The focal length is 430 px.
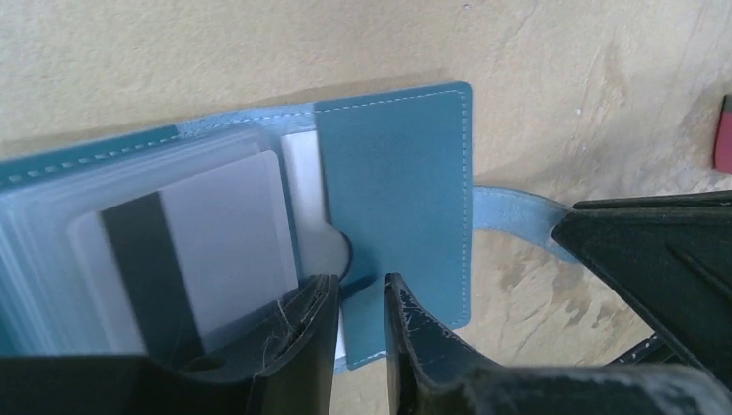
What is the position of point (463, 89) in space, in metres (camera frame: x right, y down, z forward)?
(0.035, -0.043, 0.152)

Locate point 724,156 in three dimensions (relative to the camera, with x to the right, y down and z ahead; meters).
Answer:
(0.227, -0.032, 0.257)

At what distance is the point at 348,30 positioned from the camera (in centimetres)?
13.3

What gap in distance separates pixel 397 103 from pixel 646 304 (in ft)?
0.35

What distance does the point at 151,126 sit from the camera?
0.12m

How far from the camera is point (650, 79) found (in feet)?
0.69

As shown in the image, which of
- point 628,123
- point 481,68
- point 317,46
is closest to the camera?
point 317,46

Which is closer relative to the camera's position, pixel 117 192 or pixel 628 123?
pixel 117 192

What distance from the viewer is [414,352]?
0.08m

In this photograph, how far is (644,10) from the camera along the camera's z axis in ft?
0.63

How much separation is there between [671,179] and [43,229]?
11.65 inches

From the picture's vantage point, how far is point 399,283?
4.94 inches

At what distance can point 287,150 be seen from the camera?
0.13 meters

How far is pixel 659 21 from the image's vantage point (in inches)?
7.89

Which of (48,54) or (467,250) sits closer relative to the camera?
(48,54)

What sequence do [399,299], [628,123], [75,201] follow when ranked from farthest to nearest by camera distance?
[628,123]
[399,299]
[75,201]

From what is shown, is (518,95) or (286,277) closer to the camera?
(286,277)

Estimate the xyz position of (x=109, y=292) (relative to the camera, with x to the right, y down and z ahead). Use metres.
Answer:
(-0.053, 0.018, 0.089)

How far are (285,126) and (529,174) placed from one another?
0.378ft

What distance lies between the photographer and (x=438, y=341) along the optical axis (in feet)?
0.27

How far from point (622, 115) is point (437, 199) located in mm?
121

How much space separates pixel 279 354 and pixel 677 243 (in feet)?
0.41

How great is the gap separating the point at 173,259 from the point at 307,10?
80mm
